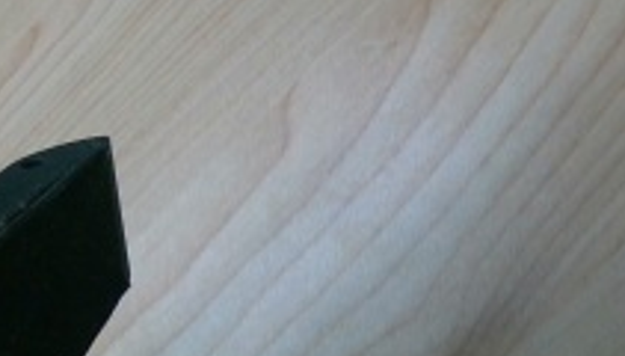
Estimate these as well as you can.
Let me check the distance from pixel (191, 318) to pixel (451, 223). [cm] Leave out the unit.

6.9

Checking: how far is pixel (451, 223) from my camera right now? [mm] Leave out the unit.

139

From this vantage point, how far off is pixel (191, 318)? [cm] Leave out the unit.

16.3

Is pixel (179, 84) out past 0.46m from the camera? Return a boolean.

false

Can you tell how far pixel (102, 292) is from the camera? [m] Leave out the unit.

0.088

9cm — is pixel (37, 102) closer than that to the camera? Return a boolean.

false

